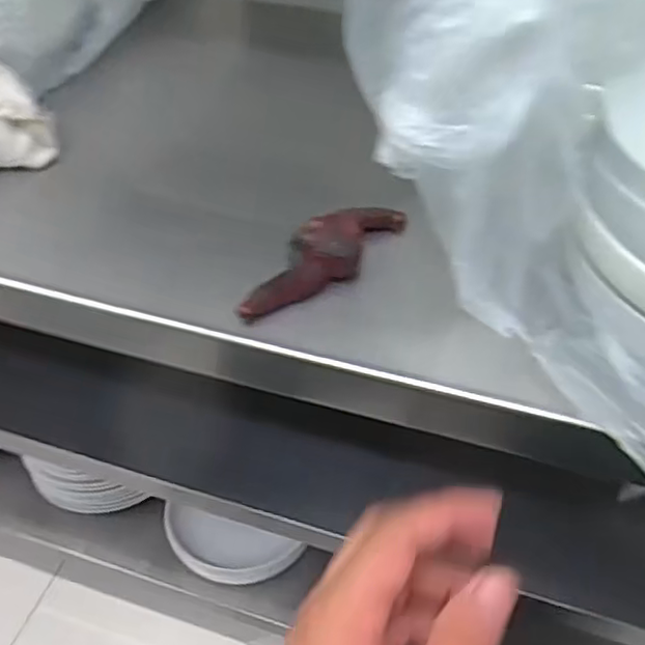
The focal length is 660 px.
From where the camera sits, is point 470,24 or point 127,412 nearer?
point 470,24

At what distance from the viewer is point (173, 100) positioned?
2.730 feet

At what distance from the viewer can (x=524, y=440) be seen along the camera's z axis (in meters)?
0.73

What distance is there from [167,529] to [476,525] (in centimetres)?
78.5

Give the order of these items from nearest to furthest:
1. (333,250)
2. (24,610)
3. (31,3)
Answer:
(333,250) < (31,3) < (24,610)

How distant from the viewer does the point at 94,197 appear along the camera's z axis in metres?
0.79

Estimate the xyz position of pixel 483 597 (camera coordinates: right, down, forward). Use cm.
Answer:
(6.2, 10.6, 25.3)

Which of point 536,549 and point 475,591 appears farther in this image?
point 536,549

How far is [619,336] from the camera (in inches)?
13.76

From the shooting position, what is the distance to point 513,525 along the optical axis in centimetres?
73.2

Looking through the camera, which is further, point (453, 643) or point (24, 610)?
point (24, 610)

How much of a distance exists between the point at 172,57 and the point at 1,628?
981 mm

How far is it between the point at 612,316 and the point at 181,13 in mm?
653

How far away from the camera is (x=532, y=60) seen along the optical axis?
0.27m

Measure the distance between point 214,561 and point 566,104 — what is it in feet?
2.81

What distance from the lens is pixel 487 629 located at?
24.8 cm

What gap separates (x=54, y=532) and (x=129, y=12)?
2.674ft

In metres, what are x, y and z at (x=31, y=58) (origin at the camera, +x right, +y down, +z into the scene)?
(-0.247, -0.224, 0.558)

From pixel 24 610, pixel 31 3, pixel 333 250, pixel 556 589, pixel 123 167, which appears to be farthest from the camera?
pixel 24 610

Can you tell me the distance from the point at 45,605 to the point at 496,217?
111.8 cm

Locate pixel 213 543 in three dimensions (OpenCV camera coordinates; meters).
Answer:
(-0.162, 0.328, 0.973)

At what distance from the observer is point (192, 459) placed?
0.75 metres

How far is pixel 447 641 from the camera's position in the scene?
0.25 metres
